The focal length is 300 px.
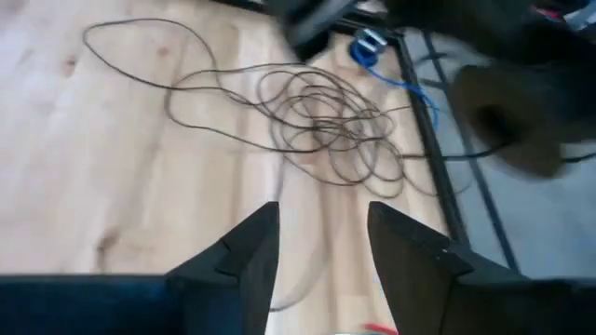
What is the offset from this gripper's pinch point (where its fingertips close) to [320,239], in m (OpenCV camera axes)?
(0.020, 0.076, 0.271)

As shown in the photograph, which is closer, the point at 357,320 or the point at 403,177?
the point at 357,320

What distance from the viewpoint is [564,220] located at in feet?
5.640

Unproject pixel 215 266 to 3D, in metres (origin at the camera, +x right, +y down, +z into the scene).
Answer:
(-0.016, 0.020, 0.060)

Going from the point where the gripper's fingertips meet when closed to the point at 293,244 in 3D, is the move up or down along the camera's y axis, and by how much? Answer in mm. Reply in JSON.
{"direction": "down", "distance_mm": 78}

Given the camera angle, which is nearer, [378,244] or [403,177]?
[378,244]

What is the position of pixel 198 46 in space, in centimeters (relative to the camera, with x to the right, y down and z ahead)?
(-15.7, -18.9, 47.7)

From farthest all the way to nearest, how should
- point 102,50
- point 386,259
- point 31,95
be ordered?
point 102,50 > point 31,95 > point 386,259

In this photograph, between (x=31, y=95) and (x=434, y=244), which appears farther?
(x=31, y=95)

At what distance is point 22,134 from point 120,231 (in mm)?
162

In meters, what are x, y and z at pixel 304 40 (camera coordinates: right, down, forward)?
(0.005, -0.071, 0.170)

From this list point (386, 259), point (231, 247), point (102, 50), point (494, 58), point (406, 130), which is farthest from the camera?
point (406, 130)

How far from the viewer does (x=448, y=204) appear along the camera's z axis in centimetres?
45.2

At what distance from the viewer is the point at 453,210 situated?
44.6cm

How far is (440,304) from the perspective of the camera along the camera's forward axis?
6.3 centimetres

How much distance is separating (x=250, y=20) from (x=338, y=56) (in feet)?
0.573

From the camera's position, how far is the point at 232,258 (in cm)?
6.4

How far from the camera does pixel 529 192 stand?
1.749 meters

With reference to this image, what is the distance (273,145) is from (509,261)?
1588 millimetres

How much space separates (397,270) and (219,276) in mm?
50

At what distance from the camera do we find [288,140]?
1.443 feet

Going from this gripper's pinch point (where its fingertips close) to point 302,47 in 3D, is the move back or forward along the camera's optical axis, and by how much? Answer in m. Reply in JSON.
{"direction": "forward", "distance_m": 0.065}

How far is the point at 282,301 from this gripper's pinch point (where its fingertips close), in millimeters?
260

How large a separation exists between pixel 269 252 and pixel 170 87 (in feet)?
1.334

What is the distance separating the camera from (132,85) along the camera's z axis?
0.408m

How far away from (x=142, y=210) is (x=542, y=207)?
212.0 centimetres

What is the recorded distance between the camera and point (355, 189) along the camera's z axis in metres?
0.433
